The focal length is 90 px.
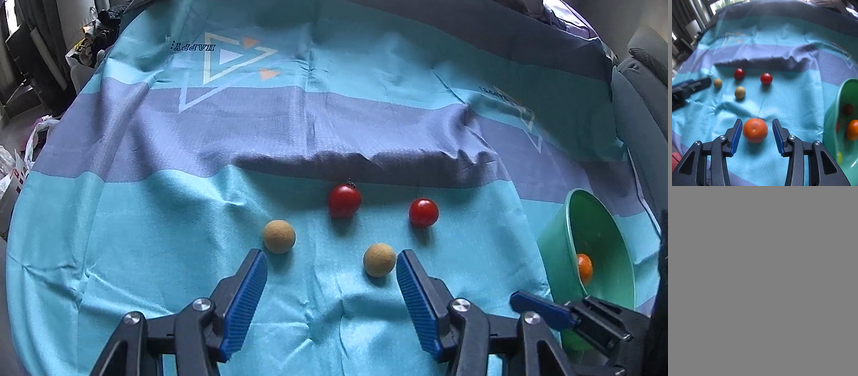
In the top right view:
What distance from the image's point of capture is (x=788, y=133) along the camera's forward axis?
0.285 ft

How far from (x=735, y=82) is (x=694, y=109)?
0.133 m

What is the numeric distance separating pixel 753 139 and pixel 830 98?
19.1 centimetres

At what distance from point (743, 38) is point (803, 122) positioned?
415 millimetres

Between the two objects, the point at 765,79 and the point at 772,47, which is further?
the point at 772,47

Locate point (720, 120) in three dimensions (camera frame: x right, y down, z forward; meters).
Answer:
(-0.094, 0.058, 0.162)

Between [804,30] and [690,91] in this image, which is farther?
[804,30]

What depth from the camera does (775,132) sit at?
9.6cm

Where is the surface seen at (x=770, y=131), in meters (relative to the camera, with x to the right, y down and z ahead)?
(0.012, 0.071, 0.153)

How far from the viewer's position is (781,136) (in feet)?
0.263

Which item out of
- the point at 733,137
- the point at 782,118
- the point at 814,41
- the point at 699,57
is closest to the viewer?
the point at 733,137

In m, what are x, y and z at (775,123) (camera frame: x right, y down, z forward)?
(0.014, 0.038, 0.105)

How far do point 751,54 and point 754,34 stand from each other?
0.197m

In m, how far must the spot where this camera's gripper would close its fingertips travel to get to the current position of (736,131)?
0.046

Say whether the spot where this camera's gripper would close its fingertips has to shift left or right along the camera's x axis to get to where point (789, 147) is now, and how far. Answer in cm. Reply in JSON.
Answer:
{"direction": "right", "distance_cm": 3.2}

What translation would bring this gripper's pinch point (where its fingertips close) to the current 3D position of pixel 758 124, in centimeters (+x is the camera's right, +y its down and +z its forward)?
(-0.1, 0.4, 0.2)

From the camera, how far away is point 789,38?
317 mm

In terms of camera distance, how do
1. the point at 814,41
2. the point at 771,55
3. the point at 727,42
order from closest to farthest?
the point at 771,55, the point at 814,41, the point at 727,42

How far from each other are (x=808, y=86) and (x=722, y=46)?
405mm

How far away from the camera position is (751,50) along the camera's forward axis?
0.286 metres

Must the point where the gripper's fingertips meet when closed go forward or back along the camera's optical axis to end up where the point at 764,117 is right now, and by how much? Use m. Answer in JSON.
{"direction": "forward", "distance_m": 0.040}

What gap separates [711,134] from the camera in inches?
5.36

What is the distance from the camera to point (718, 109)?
7.32 inches

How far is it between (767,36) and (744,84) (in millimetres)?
271

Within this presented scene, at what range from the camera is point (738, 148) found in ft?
0.459

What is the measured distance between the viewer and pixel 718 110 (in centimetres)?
18.5

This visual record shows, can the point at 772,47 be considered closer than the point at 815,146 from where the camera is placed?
No
